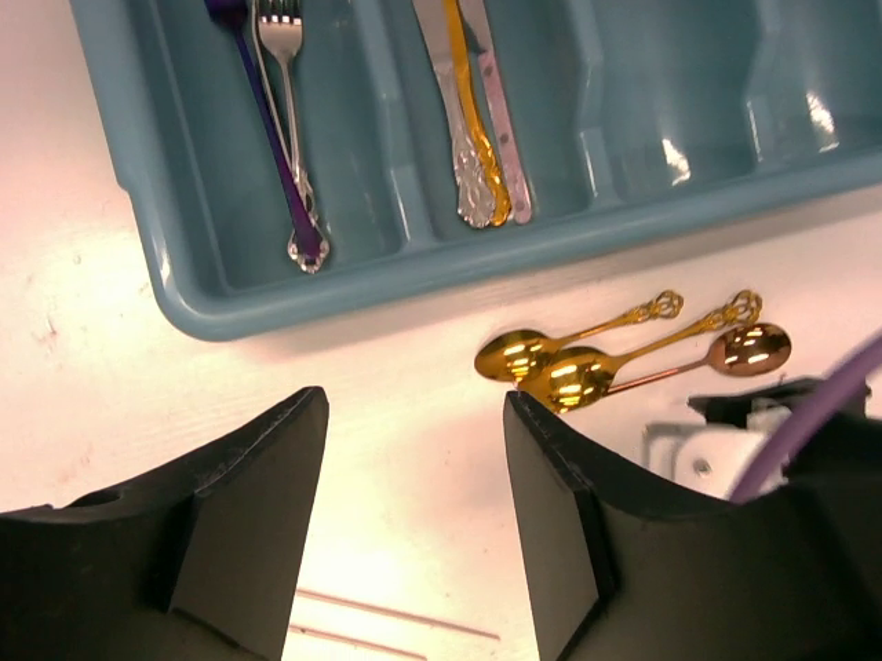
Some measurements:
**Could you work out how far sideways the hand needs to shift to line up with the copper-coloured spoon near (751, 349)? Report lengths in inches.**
Right by 9.3 in.

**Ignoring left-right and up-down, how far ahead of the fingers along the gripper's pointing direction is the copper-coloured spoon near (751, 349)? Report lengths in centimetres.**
16.2 cm.

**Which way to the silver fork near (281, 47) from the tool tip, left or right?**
Left.

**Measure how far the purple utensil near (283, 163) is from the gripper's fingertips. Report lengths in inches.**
9.4 in.

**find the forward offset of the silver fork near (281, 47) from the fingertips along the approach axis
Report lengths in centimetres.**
27.2 cm.

